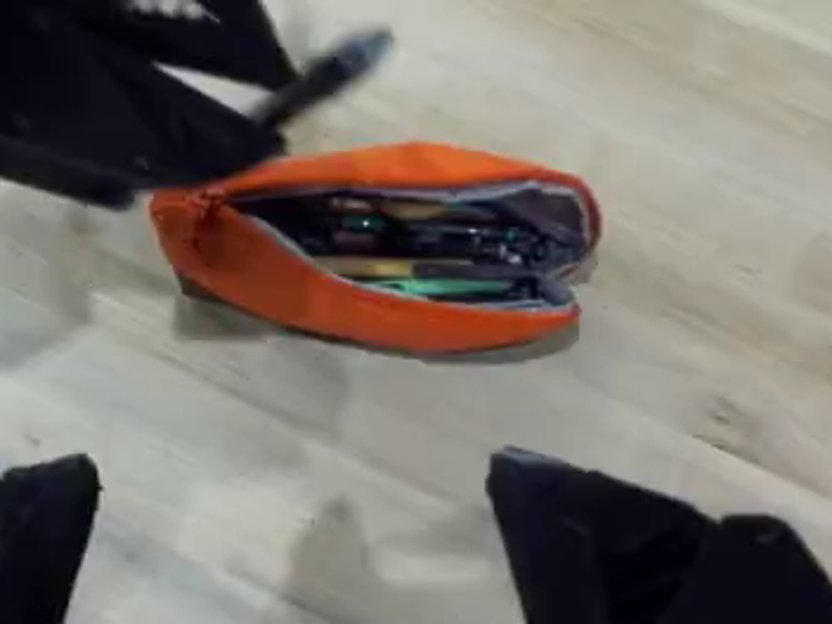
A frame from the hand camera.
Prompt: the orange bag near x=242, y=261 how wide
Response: 96 mm

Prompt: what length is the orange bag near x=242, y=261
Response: 220 mm

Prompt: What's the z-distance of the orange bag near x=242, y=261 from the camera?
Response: 430 mm

